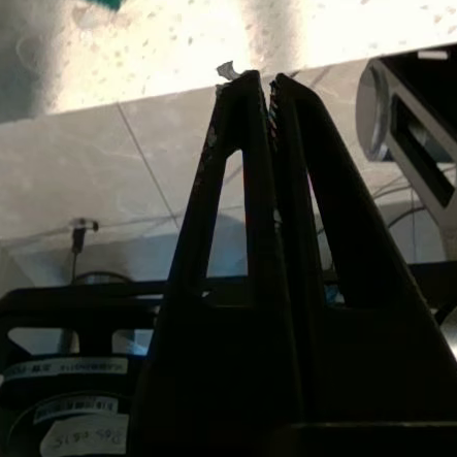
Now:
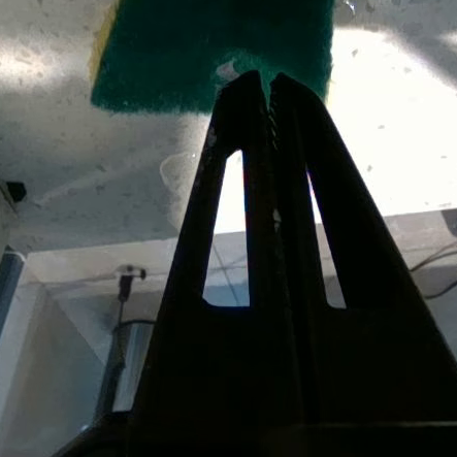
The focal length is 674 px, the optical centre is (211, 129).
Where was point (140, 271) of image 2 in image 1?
[93, 224]
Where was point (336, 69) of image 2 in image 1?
out of view
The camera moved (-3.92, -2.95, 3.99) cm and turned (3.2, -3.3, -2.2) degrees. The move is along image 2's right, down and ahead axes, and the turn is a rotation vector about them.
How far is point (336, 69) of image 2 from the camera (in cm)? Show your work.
Match in image 1: out of view, so can't triangulate
Depth by eye ≈ 17.3 cm
